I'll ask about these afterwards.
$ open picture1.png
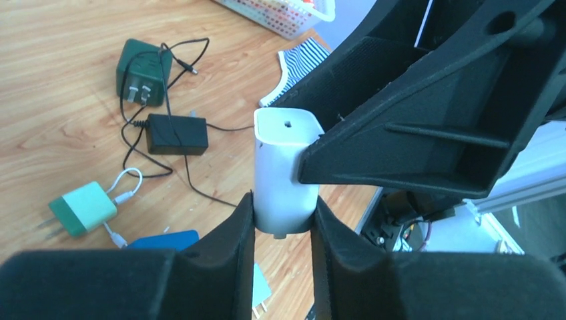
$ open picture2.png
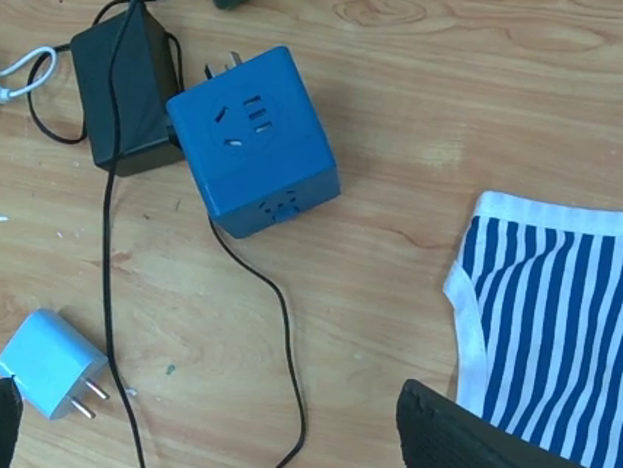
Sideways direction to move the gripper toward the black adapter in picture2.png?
left

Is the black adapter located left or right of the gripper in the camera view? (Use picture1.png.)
left

